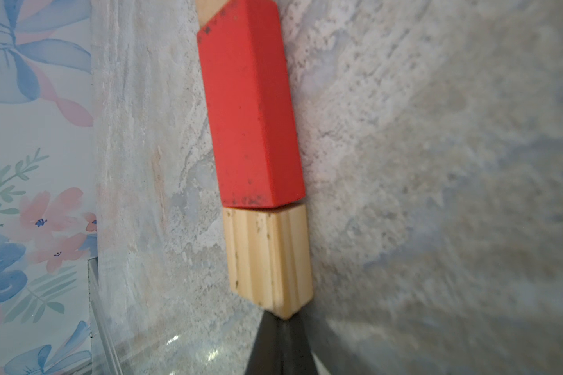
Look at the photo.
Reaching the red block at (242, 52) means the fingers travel 1 cm to the left, 8 cm up and 2 cm forward.
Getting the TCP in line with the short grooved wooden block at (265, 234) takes 1 cm to the left and 3 cm up.
